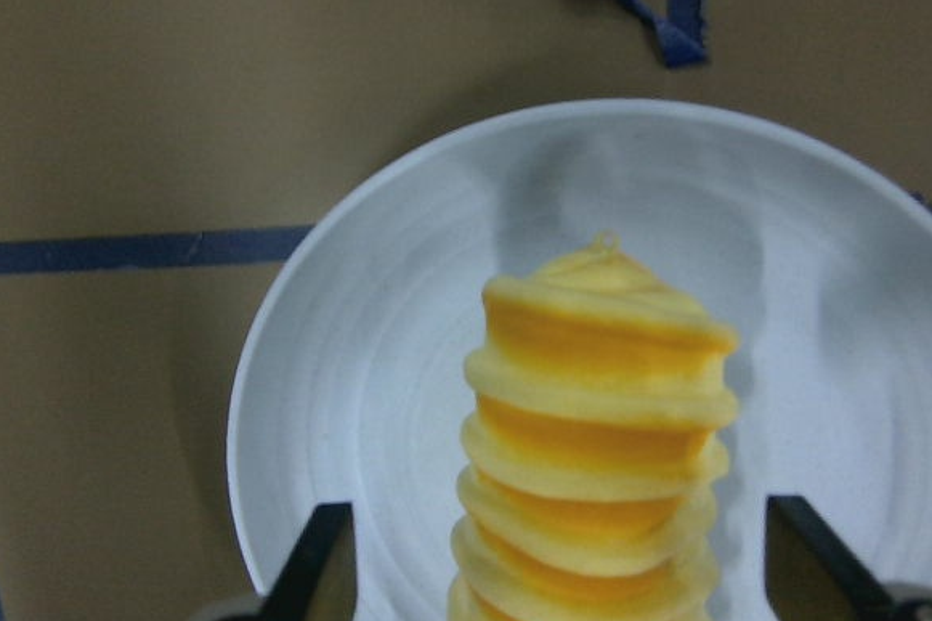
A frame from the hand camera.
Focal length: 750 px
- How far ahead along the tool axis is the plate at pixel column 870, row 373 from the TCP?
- ~31 mm
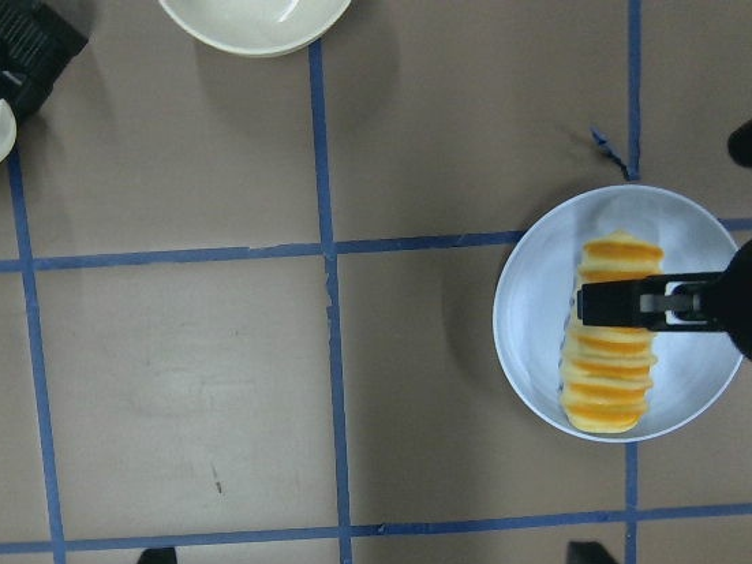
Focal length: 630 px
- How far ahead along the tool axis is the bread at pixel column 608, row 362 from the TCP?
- ~311 mm
